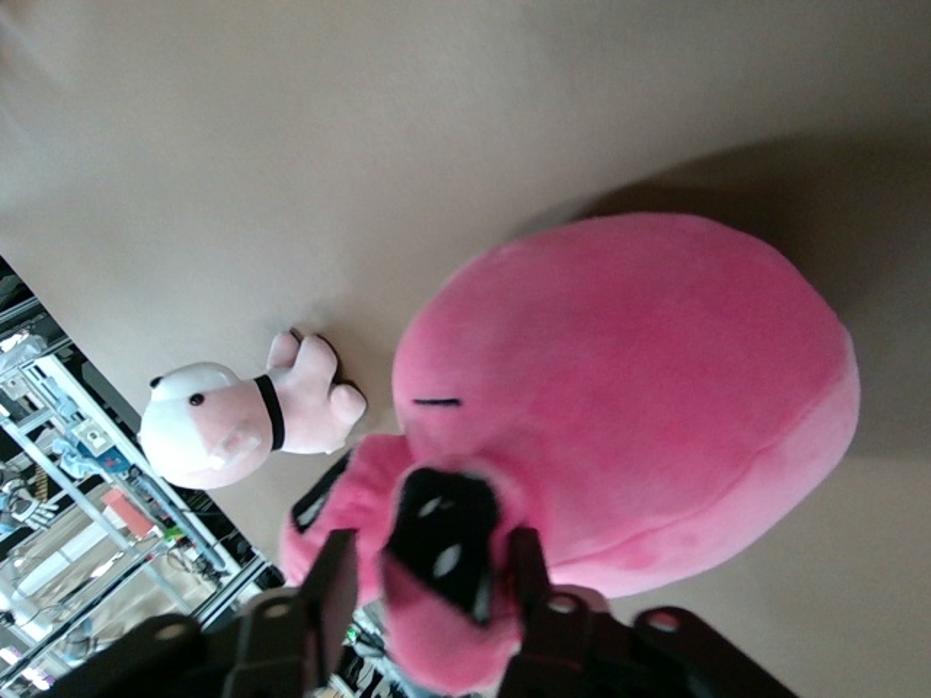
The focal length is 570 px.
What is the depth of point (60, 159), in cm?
69.7
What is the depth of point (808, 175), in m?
0.20
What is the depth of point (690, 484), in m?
0.16
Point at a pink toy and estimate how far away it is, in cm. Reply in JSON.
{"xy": [637, 377], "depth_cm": 16.5}
